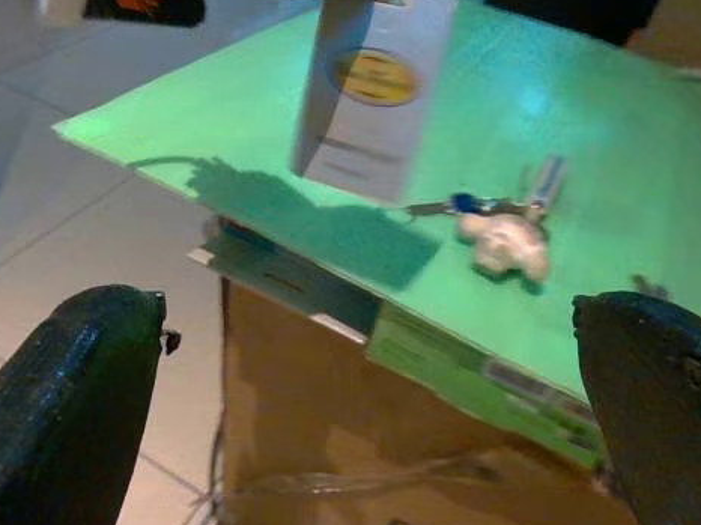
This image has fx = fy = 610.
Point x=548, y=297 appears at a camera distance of 32 cm.
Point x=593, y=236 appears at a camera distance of 37 cm.
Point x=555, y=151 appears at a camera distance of 44 cm.
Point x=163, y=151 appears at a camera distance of 36 cm.
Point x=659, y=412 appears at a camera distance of 8 cm.
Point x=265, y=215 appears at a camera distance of 33 cm.
